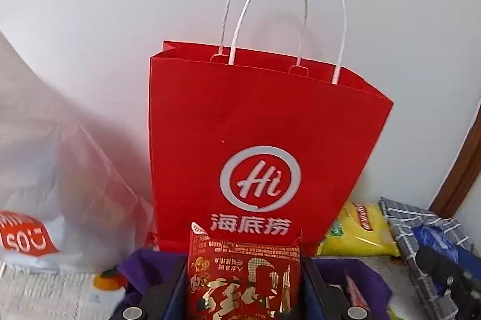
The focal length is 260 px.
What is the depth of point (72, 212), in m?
0.22
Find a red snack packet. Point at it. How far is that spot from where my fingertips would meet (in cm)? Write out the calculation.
Where the fingertips would meet: at (243, 264), depth: about 13.1 cm
Red snack packet: at (242, 290), depth: about 9.4 cm
Ahead = object depth - fingertip depth = 9.4 - 13.1 = -3.7 cm
Right of the fingertips: about 0.0 cm
Down from the fingertips: about 0.1 cm
Straight-line distance = sqrt(ahead^2 + right^2 + down^2) = sqrt((-3.7)^2 + 0.0^2 + 0.1^2) = 3.7 cm
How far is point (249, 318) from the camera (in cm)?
9.1
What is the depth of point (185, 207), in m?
0.28
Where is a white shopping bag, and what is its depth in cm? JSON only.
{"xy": [38, 197], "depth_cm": 18.4}
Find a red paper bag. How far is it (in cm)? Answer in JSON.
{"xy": [261, 144], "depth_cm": 24.0}
